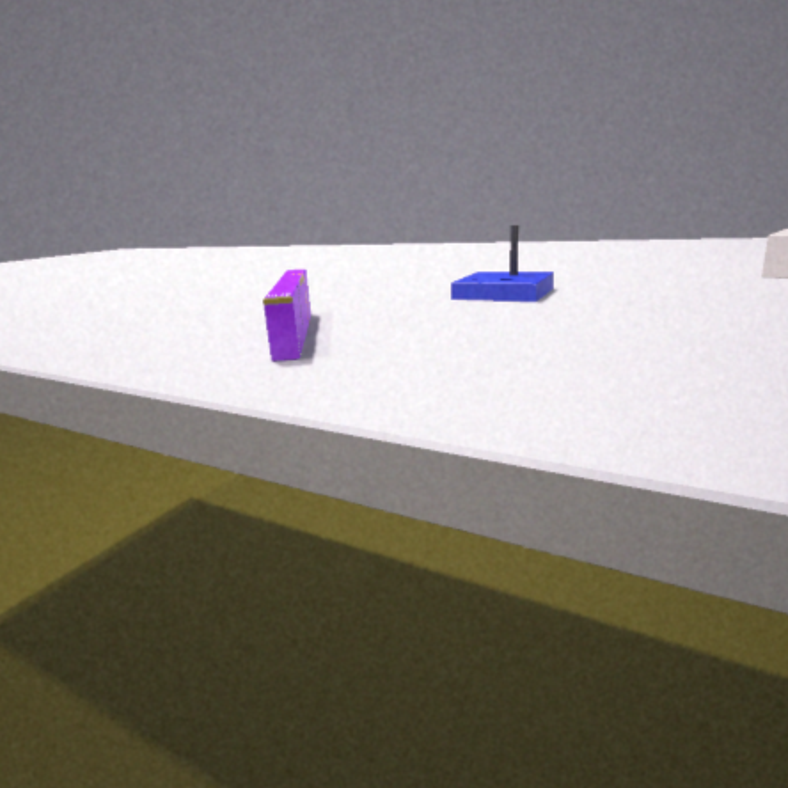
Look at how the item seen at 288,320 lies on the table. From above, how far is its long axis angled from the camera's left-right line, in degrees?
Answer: 84°
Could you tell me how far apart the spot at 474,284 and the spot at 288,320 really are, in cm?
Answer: 16.8 cm
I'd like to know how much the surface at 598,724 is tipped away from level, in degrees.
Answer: 0°
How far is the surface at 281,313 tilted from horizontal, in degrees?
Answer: 90°
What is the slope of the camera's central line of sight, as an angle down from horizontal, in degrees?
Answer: 20°
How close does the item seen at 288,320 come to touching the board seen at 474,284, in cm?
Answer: 10.2 cm
